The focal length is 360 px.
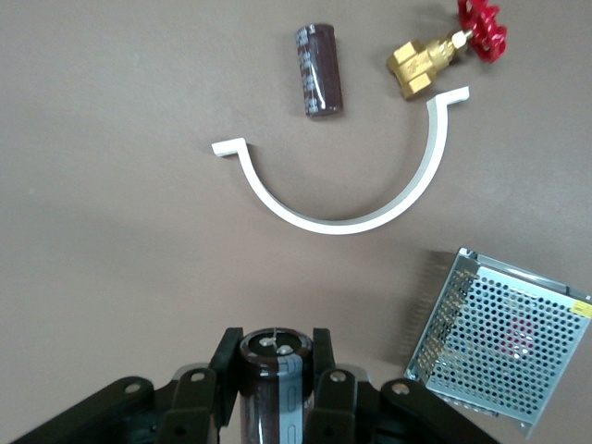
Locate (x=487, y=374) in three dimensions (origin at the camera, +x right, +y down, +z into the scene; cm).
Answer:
(15.1, 11.9, 28.5)

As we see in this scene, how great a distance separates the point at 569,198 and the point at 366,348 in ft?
0.705

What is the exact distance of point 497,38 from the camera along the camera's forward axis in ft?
0.783

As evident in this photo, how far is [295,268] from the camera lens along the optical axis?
31.3cm

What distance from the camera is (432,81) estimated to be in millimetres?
285

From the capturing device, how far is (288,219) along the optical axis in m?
0.283

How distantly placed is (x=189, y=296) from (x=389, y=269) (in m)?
0.179

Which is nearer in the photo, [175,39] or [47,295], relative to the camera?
[175,39]

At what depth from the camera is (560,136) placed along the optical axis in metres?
0.290

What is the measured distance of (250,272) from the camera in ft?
1.031

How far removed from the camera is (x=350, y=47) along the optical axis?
28.3cm

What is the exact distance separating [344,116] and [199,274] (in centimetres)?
18.3

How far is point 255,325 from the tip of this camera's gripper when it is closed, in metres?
0.163

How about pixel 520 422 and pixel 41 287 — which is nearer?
pixel 520 422

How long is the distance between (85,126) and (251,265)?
180 mm

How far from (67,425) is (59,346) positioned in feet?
0.963

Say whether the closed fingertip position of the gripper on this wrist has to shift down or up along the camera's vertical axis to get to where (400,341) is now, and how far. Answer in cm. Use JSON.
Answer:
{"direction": "down", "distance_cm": 4.2}

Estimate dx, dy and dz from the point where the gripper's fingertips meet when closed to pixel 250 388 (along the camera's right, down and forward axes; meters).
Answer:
(-0.008, -0.002, -0.031)

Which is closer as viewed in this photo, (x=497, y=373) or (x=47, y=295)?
(x=497, y=373)

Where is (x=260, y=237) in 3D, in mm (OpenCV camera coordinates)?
(-33, 10, 309)

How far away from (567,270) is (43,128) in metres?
0.463

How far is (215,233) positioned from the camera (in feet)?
1.015

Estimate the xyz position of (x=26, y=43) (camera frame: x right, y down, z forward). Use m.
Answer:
(-0.219, -0.147, 0.286)

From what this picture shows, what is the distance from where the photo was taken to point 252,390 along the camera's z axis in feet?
0.432

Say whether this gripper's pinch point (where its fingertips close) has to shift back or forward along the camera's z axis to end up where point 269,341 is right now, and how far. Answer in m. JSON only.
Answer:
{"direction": "back", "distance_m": 0.021}
